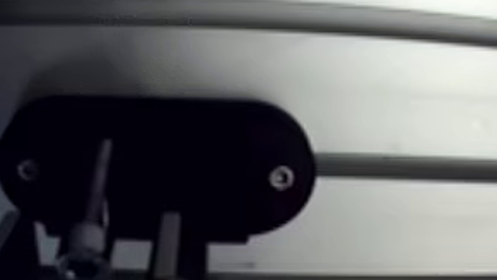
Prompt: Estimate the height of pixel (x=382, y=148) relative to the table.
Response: 0.000 m.

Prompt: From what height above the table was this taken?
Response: 0.194 m.

